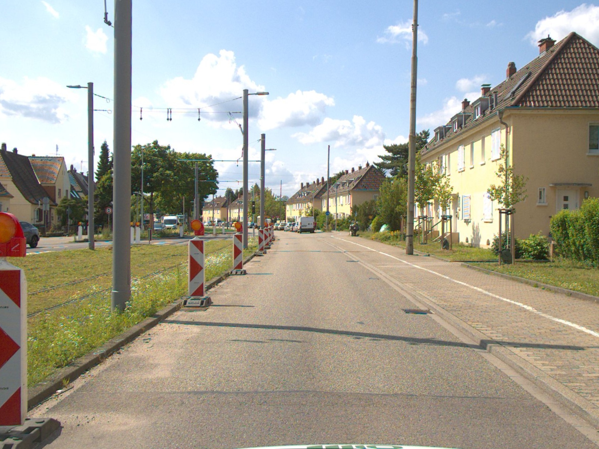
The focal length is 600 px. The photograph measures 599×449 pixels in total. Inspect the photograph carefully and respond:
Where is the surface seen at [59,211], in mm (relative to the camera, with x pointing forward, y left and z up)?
(73498, 28677, 1471)

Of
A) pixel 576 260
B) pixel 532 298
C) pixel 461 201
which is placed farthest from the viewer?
pixel 461 201

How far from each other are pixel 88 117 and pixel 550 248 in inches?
954

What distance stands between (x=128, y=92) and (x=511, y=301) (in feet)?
24.9

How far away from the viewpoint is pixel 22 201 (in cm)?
6945

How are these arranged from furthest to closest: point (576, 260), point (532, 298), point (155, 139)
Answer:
point (155, 139)
point (576, 260)
point (532, 298)

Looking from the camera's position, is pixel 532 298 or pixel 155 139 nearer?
pixel 532 298

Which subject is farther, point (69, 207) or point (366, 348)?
point (69, 207)

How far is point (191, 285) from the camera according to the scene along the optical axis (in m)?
13.3

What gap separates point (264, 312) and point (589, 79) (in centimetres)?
2423

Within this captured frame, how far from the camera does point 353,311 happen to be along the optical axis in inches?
396

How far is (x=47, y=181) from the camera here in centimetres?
7798

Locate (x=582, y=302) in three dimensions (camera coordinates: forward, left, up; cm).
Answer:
(1081, -514, -135)

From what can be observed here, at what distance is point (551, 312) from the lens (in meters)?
9.89

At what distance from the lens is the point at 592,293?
1154 centimetres

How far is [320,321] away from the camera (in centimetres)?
898

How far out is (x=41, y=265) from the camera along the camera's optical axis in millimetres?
22403

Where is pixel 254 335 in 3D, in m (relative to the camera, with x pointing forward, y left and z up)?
(7.91, 0.58, -1.38)

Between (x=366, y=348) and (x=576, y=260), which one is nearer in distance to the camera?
(x=366, y=348)

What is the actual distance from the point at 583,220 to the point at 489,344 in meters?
13.0

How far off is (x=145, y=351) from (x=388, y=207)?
129ft

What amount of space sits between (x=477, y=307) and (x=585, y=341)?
2935 mm

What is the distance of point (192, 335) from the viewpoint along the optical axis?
26.2 ft
